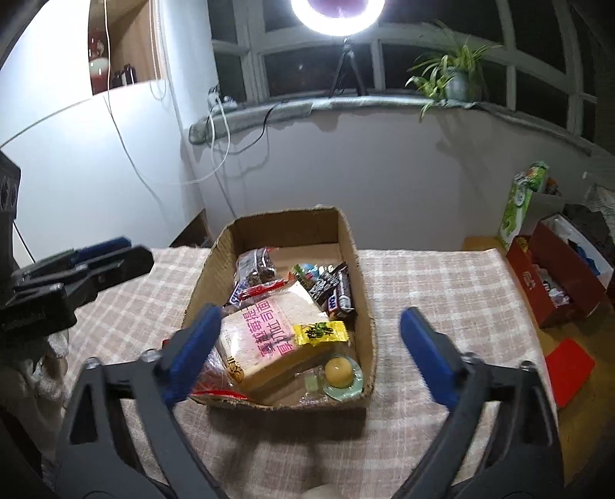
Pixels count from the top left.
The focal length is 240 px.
depth of point [180, 271] relative to the round yellow pastry near [340, 372], how much more
Answer in millimeters.

Just about 172 millimetres.

What distance separates the grey wall near [365, 164] from the camera in millimeters?

Approximately 630 millimetres.

Tell me: the open cardboard box near [284, 230] or the checked tablecloth near [441, 284], which is nearer the camera?

Closer: the checked tablecloth

Camera distance of the yellow sweet packet near [321, 332] in millimeters?

Maybe 192 millimetres.

Work out whether point [306, 200] or point [182, 293] is the more distant one.

I think point [306, 200].

If I drew a straight line from point [260, 391] to the checked tablecloth near [441, 284], how long would it be in millimeters?

I'd say 245 millimetres.

